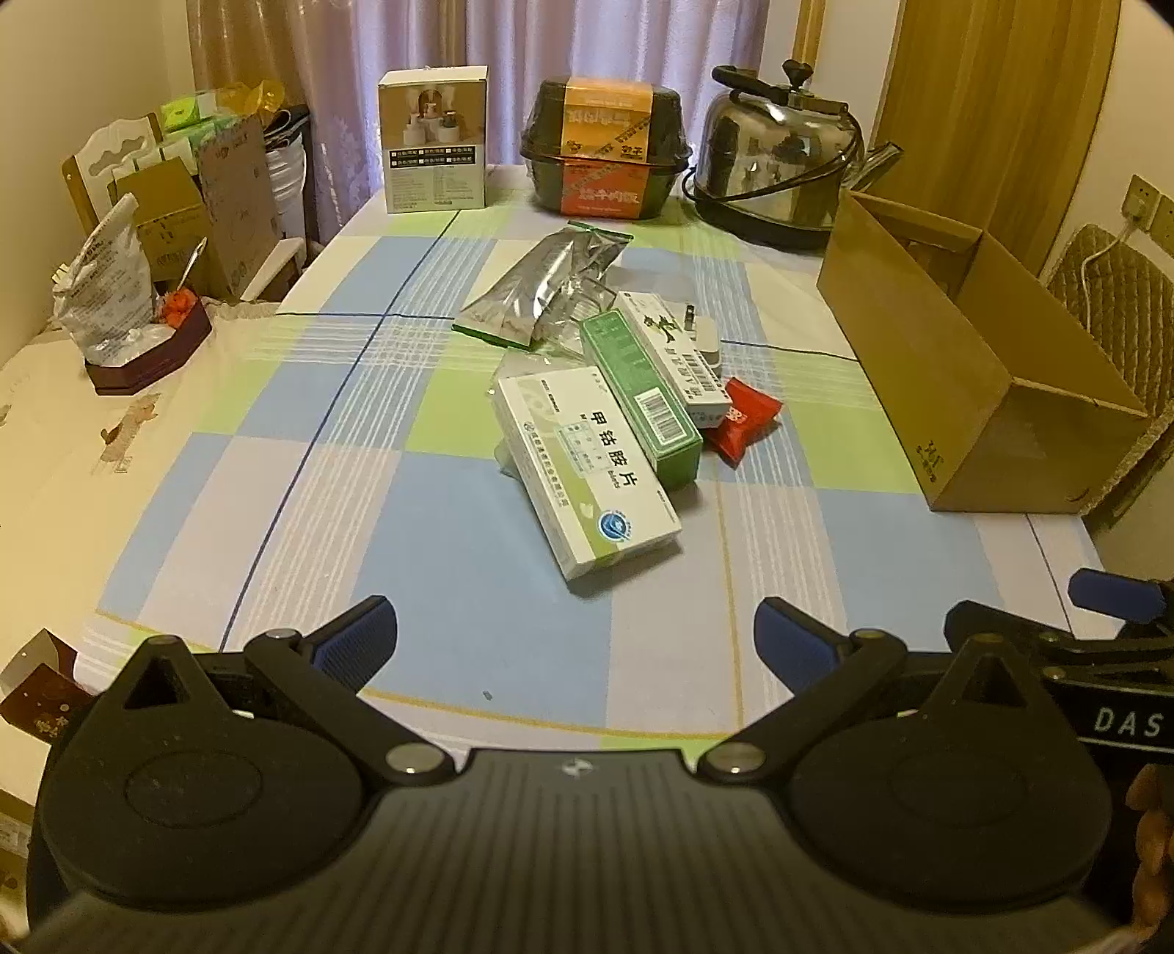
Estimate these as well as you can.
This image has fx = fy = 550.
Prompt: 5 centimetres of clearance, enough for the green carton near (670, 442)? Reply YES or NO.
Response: YES.

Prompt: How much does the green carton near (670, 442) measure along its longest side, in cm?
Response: 12.5

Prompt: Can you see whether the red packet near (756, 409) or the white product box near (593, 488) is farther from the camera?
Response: red packet

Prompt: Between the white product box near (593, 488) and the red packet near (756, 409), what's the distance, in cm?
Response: 16.6

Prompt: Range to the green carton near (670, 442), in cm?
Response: 31.2

